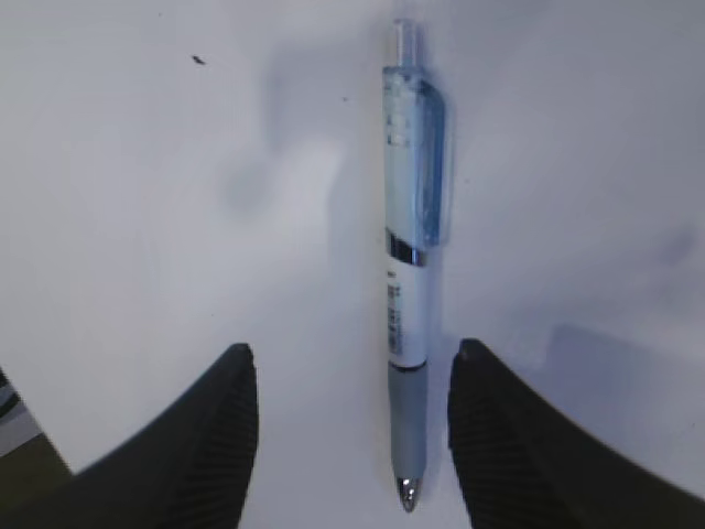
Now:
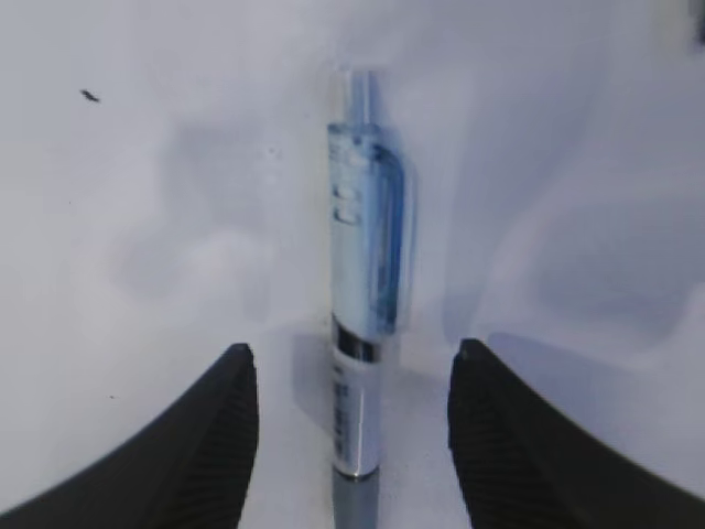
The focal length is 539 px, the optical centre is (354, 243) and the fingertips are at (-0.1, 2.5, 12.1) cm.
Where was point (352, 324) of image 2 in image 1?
[403, 233]
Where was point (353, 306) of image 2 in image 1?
[402, 218]
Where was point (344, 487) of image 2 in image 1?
[397, 378]
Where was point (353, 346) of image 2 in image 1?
[403, 252]
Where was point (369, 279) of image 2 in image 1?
[416, 195]
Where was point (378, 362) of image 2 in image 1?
[424, 266]
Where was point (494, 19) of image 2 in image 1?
out of view
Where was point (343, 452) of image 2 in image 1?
[396, 346]
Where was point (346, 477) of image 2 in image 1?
[399, 369]
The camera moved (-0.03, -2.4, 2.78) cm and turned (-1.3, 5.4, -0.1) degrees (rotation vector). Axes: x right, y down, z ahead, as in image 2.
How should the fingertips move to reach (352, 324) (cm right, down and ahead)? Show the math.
In image 1: (403, 233)
Lens distortion: small
Corrected for the turn = (403, 233) rotated by (1.3, -5.4, 0.1) degrees = (352, 221)
Disparity in y = 221 - 324 = -103 px
Pixels from centre = 221 - 243 = -22 px
Depth = (focal length * move down - pixels from centre * move ahead) / disparity = (539 * (-2.4) - (-22) * 2.78) / (-103) = (-1293.6 - (-61.16)) / (-103) = -1232.44 / (-103) = 12.0 cm
Right of the camera = (x - centre x) * depth / focal length = (352 - 354) * 12.0 / 539 = 0.0 cm
Down from the camera = (y - centre y) * depth / focal length = (324 - 243) * 12.0 / 539 = 1.8 cm
Offset = (right, down, depth) - fingertips = (0.0, 1.8, 12.0) - (-0.1, 2.5, 12.1) = (0.1, -0.7, -0.1) cm
Would the fingertips close on that exact spot? yes
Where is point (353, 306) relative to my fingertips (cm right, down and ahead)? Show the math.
In image 1: (402, 218)
Lens distortion: small
Corrected for the turn = (402, 218) rotated by (1.3, -5.4, 0.1) degrees = (351, 206)
Disparity in y = 206 - 306 = -100 px
Pixels from centre = 206 - 243 = -37 px
Depth = (focal length * move down - pixels from centre * move ahead) / disparity = (539 * (-2.4) - (-37) * 2.78) / (-100) = (-1293.6 - (-102.86)) / (-100) = -1190.74 / (-100) = 11.9 cm
Right of the camera = (x - centre x) * depth / focal length = (353 - 354) * 11.9 / 539 = 0.0 cm
Down from the camera = (y - centre y) * depth / focal length = (306 - 243) * 11.9 / 539 = 1.4 cm
Offset = (right, down, depth) - fingertips = (0.0, 1.4, 11.9) - (-0.1, 2.5, 12.1) = (0.1, -1.1, -0.2) cm
Would the fingertips close on that exact spot? maybe
